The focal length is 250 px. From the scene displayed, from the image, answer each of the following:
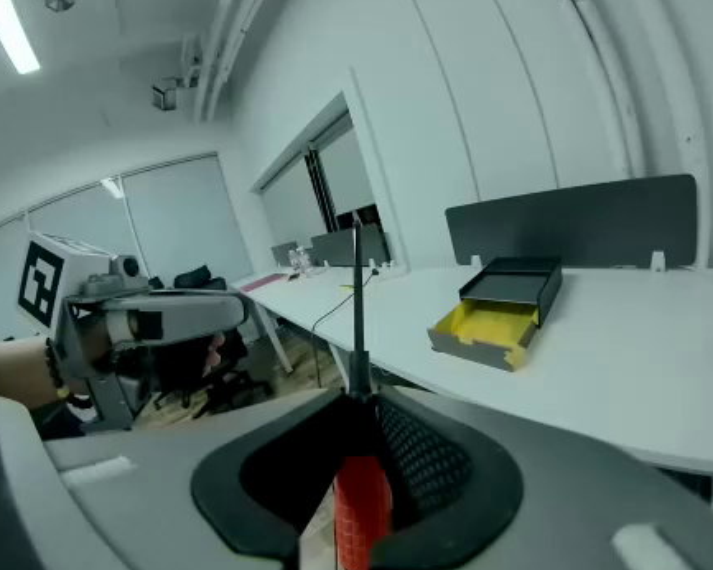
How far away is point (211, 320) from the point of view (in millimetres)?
169

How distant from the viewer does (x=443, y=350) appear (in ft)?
1.689

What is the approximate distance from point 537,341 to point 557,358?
0.206 ft

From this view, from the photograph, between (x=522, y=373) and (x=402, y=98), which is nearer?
(x=522, y=373)

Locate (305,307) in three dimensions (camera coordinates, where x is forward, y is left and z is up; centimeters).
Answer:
(111.0, 23.0, -10.1)

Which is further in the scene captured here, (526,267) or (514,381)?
(526,267)

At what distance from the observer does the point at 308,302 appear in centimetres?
117.0

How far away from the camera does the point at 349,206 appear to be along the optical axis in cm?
180.7

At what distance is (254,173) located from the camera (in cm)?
255.7

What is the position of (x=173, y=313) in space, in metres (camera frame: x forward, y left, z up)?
(0.156, 0.131, -0.022)

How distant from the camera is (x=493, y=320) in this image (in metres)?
0.555

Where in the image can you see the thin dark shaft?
(359, 313)

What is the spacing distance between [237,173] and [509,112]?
2.998 meters

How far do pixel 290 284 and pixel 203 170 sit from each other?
209.2 cm

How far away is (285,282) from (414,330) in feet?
4.450

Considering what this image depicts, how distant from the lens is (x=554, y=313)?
49.0 centimetres

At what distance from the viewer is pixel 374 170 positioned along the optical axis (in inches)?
47.89

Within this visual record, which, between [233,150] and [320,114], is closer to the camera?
[320,114]
